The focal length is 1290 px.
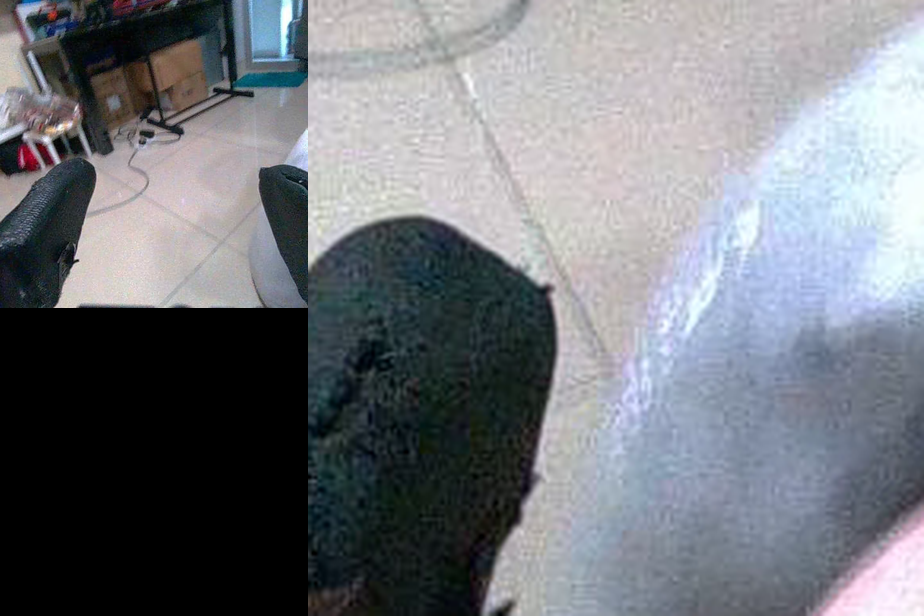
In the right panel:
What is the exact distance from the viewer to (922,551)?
0.372 m

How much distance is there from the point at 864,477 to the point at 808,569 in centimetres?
6.5

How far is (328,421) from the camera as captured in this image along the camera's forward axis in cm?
7.7

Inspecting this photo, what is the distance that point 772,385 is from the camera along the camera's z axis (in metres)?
0.460

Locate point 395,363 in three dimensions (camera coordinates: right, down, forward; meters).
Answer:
(-0.013, 0.003, 0.083)

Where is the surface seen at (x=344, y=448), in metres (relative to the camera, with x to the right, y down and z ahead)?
(-0.014, 0.008, 0.076)

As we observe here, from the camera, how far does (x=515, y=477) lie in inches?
3.80

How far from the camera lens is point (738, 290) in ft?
1.501

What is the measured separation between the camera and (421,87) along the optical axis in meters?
1.190

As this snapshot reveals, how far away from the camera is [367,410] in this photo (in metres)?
0.079

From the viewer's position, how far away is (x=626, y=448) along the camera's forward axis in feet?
1.797

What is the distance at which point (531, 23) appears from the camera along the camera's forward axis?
4.118 ft

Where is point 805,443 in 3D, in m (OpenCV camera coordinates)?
(0.069, 0.049, 0.473)
